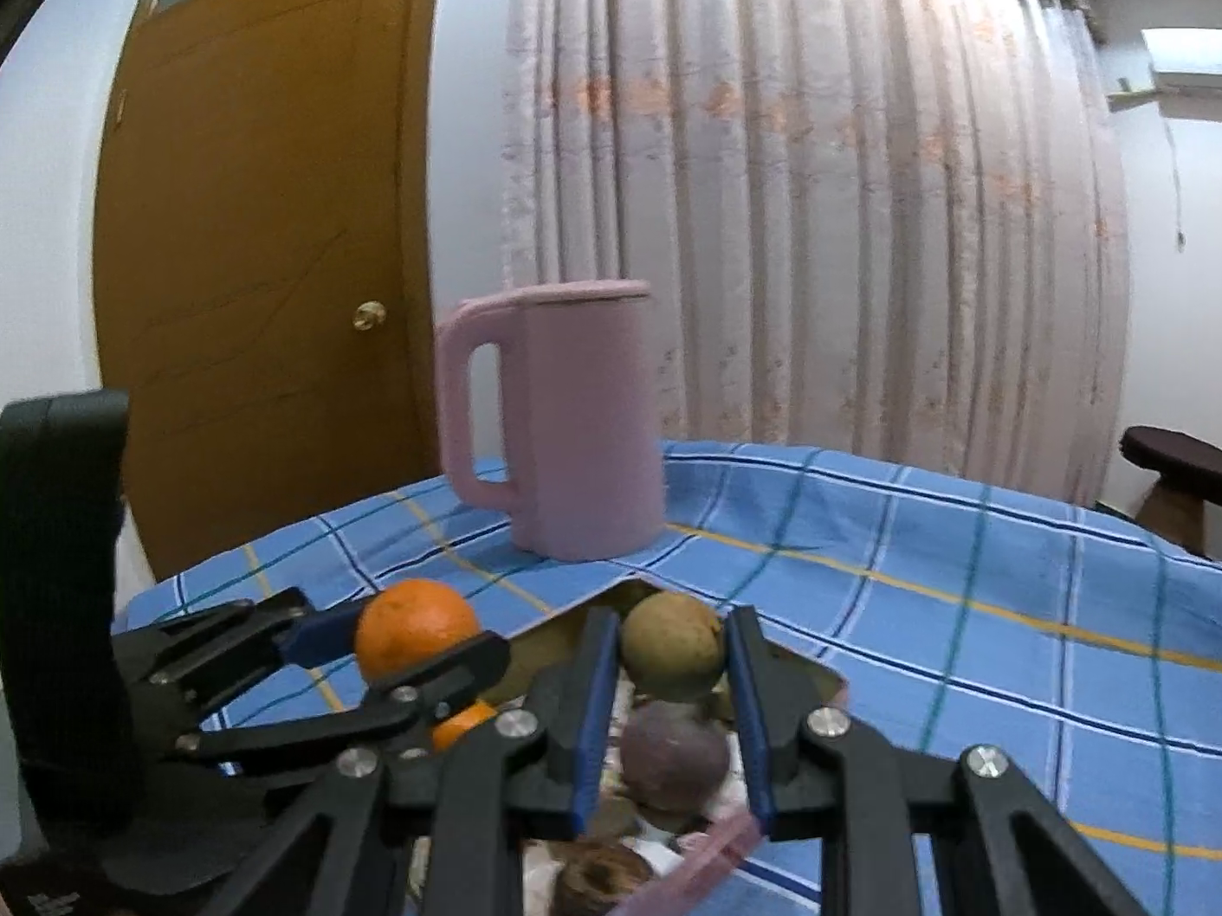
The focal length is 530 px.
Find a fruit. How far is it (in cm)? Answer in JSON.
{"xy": [672, 645], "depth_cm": 11.0}
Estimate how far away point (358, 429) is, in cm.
93.7
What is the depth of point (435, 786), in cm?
6.7
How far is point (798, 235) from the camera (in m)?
1.113
